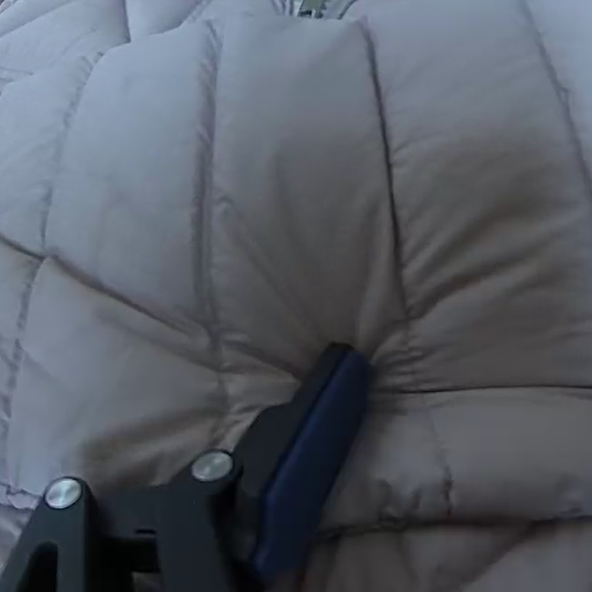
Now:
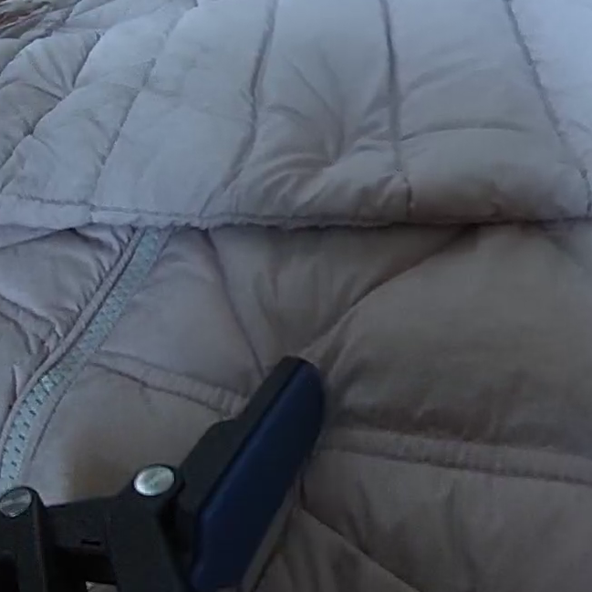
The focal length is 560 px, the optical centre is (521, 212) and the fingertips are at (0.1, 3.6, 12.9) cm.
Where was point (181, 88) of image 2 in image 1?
[84, 243]
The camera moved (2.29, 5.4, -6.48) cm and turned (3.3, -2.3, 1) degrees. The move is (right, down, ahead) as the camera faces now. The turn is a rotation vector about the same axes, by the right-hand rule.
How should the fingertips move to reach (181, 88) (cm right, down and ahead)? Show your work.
In image 1: (84, 243)
Lens distortion: too large to triangulate
Depth ≈ 16.9 cm
Right of the camera ≈ -12.1 cm
Down from the camera ≈ -4.4 cm
From the fingertips = (right, down, depth) − fingertips = (-12.1, -4.4, 16.9) − (0.1, 3.6, 12.9) = (-12.2, -8.0, 4.0) cm
If I closed now, would that point be between the fingertips? no
